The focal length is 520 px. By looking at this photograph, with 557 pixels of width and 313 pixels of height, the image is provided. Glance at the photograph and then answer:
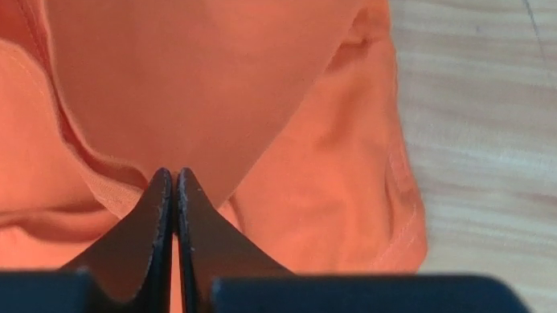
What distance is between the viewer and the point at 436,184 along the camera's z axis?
28.3 cm

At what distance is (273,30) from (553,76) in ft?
0.45

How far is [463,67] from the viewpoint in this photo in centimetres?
27.0

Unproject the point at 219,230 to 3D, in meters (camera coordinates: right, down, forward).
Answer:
(-0.011, 0.014, 0.098)

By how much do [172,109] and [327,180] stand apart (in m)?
0.09

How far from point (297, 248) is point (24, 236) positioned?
142 mm

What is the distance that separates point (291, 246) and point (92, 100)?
12.7cm

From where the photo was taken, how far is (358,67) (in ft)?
0.84

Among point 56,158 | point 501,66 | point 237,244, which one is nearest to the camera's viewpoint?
point 237,244

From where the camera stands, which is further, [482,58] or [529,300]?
[529,300]

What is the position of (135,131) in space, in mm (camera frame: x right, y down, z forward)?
(-72, -13, 253)

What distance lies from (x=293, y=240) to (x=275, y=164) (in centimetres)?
4.2

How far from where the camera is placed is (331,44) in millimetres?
252

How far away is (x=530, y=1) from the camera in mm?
266

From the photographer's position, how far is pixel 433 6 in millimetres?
260

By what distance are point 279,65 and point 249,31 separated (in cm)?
2.2

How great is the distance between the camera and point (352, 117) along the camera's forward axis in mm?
263

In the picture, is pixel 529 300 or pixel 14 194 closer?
pixel 14 194

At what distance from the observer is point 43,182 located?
254mm

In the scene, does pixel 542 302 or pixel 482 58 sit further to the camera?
pixel 542 302

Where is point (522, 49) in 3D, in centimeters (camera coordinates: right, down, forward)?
(11.5, -5.3, 27.2)

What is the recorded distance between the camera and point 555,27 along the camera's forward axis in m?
0.27

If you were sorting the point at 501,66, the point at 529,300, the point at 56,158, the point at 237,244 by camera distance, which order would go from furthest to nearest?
the point at 529,300, the point at 501,66, the point at 56,158, the point at 237,244
